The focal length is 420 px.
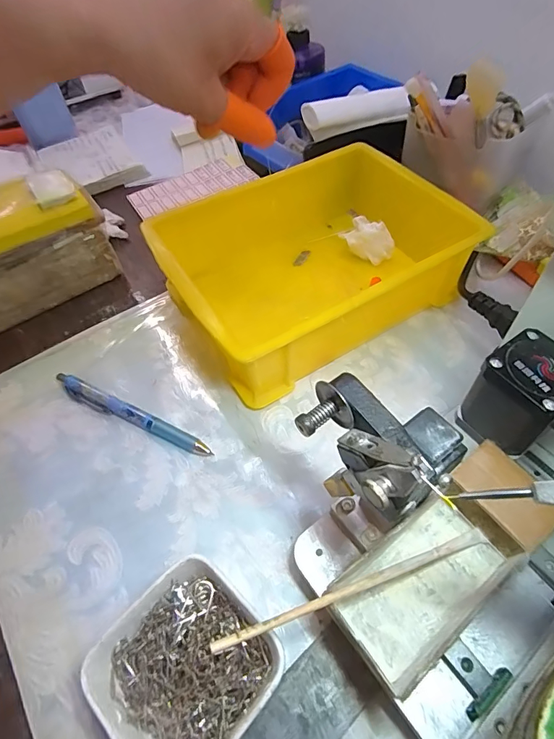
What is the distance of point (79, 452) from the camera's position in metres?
0.311

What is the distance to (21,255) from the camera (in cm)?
35.1

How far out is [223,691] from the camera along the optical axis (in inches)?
8.34

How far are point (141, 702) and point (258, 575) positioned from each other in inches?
3.26

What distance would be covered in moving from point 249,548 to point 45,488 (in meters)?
0.147

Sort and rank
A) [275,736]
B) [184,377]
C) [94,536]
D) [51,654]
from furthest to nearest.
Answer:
[184,377]
[94,536]
[51,654]
[275,736]

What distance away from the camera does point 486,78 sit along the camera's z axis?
11.67 inches

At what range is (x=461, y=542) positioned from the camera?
9.24 inches

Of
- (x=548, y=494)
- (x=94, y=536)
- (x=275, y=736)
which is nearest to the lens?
(x=548, y=494)

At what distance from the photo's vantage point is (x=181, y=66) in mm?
200

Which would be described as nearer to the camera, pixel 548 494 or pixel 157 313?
pixel 548 494

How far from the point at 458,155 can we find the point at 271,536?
36.4 cm

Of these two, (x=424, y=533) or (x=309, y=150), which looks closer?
(x=424, y=533)

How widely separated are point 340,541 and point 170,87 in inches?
10.23

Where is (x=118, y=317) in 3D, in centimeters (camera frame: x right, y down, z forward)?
(-14.5, -4.8, 39.2)

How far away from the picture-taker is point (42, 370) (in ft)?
1.179

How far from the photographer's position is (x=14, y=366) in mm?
365

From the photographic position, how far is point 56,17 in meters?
0.179

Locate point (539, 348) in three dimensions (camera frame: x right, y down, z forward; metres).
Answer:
(0.136, -0.011, 0.216)

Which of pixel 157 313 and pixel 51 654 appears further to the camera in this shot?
pixel 157 313

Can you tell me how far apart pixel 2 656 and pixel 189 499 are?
12.7cm

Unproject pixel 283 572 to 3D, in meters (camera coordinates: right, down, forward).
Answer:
(0.004, 0.124, 0.264)

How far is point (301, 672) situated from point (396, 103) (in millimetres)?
484
